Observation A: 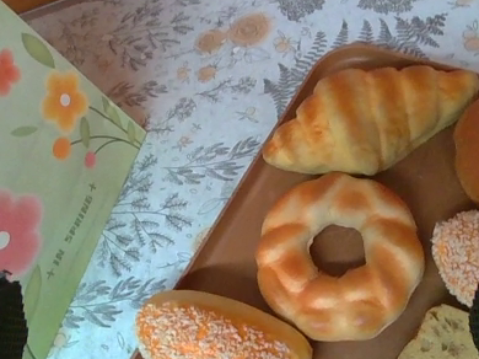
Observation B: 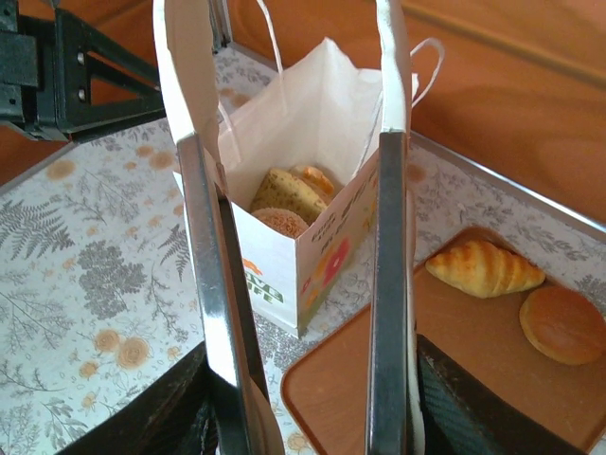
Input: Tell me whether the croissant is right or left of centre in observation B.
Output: right
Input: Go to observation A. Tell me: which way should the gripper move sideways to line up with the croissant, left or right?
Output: right
